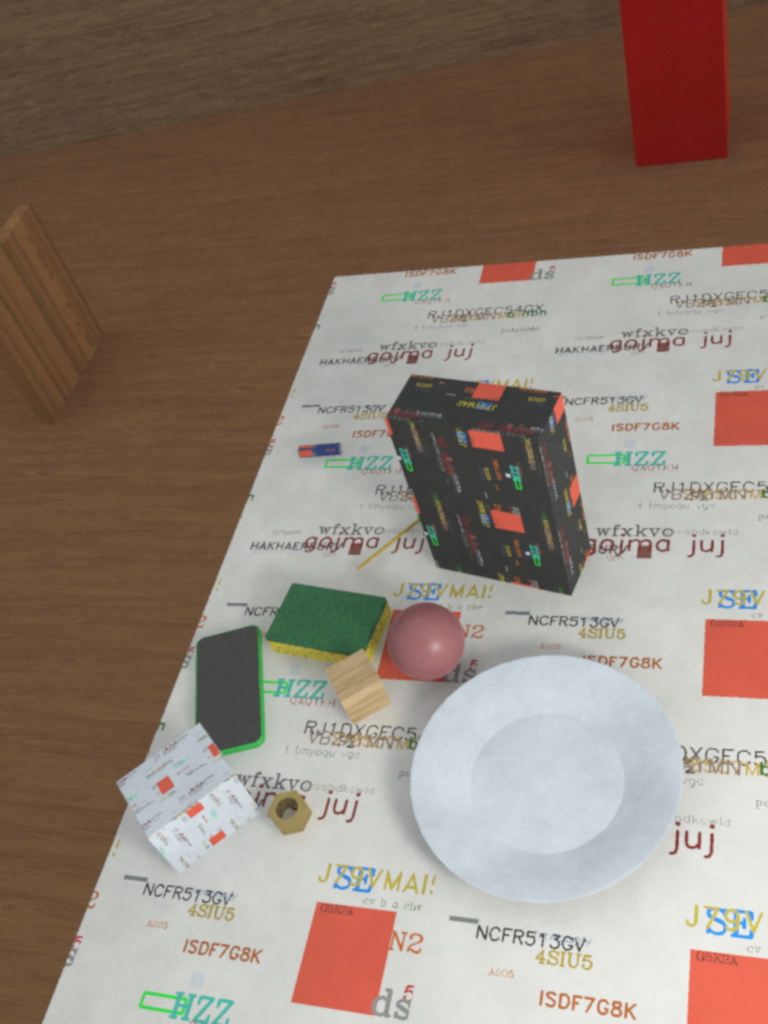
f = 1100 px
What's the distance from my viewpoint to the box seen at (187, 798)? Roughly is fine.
about 94 cm
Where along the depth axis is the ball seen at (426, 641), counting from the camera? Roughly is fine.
about 99 cm
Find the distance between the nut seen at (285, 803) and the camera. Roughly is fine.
about 98 cm
